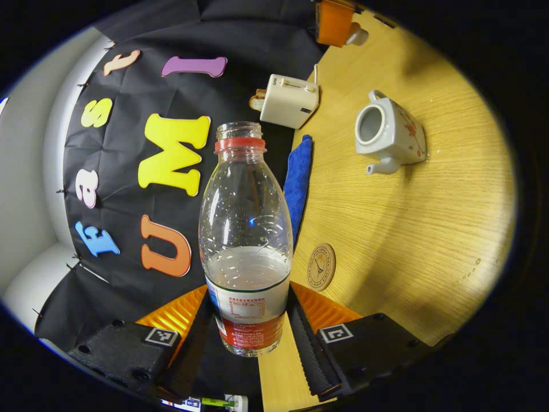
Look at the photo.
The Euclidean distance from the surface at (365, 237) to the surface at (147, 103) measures 85.9 cm.
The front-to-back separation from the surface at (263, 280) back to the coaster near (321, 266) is 19.8 cm.
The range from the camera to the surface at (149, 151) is 54.8 cm.
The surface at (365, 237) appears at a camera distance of 20.7 cm.
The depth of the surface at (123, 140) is 52.3 cm.
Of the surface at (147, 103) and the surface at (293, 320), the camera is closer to the surface at (293, 320).
